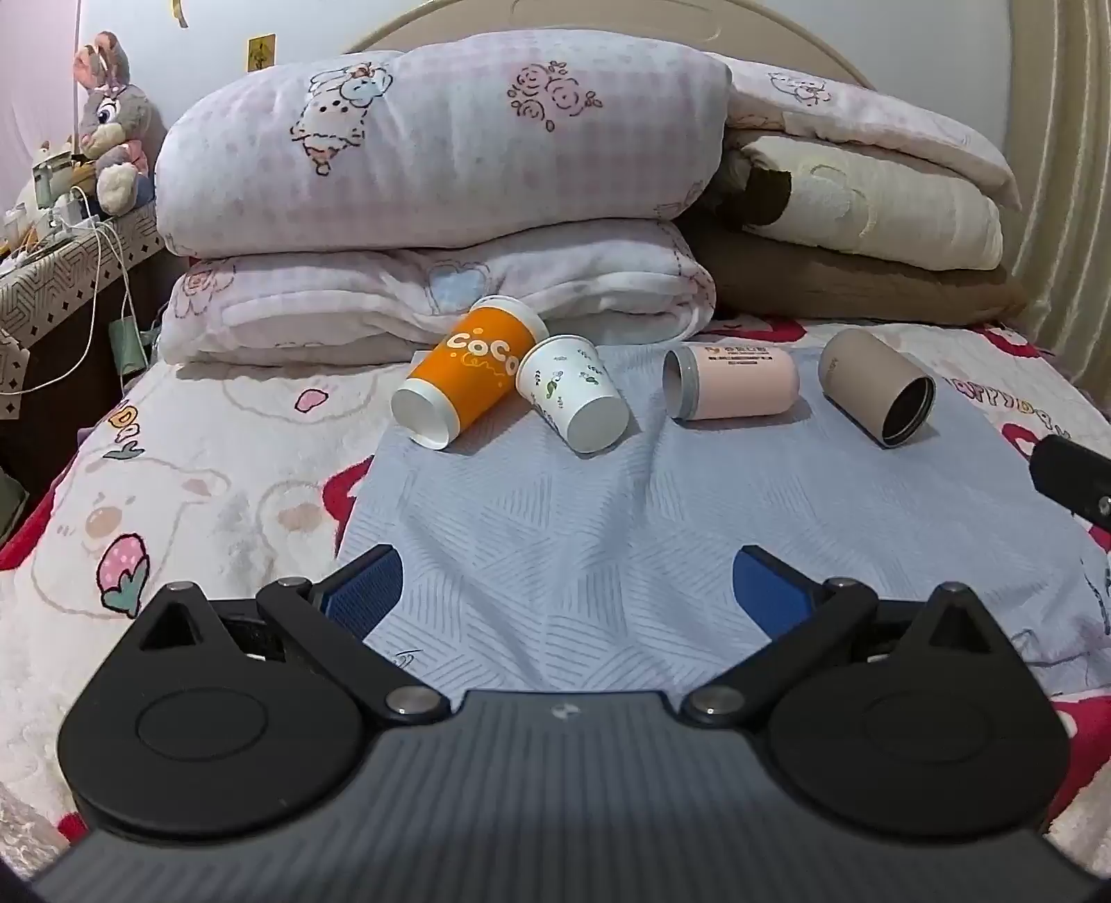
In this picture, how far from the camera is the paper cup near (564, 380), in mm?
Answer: 382 mm.
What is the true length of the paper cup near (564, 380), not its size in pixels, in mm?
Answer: 97 mm.
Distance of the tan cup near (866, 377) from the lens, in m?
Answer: 0.389 m.
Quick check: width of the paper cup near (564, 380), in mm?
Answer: 58 mm.
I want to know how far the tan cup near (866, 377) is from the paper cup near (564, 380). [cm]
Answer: 25.9 cm.
